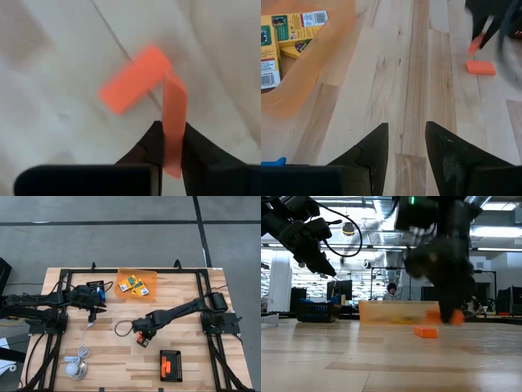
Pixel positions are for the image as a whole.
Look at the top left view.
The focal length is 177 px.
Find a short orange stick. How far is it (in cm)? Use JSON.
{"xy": [174, 117], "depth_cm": 8.5}
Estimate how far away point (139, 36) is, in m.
0.112
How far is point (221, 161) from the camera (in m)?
0.060
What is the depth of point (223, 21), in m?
0.102
